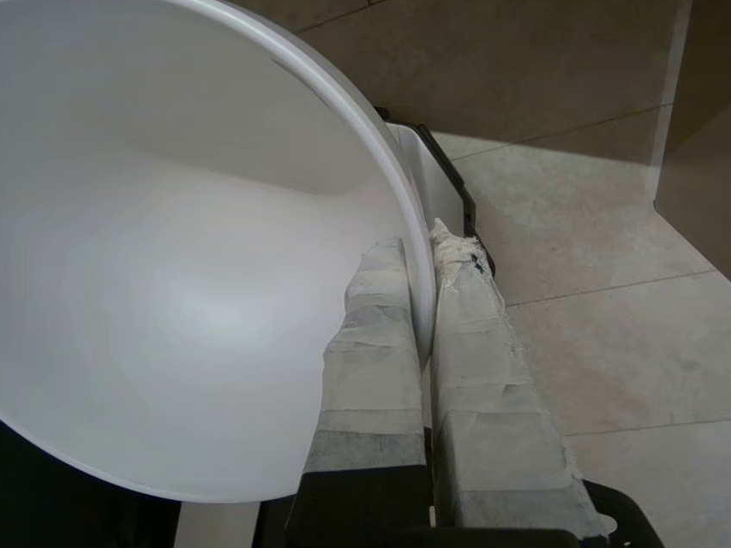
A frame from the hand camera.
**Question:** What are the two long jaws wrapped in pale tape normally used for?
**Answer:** They are used for gripping and holding objects.

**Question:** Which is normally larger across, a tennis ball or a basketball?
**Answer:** A basketball

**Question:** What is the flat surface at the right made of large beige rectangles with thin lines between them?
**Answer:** A tiled floor

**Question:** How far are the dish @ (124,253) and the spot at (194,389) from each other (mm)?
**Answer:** ~48mm

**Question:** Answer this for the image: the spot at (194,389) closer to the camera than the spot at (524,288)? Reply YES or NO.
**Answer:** YES

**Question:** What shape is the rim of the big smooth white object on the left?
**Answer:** Its rim is round and curved.

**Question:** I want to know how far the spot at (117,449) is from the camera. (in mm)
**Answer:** ~166mm

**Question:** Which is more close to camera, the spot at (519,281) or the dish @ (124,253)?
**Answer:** The dish @ (124,253)

